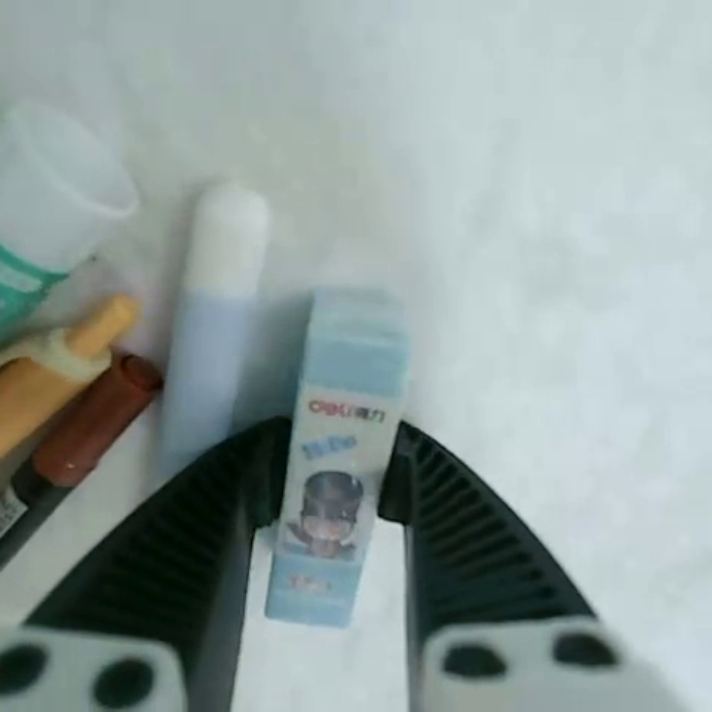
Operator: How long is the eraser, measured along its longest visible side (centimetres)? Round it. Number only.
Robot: 7
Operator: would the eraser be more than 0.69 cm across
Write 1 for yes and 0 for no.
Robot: 1
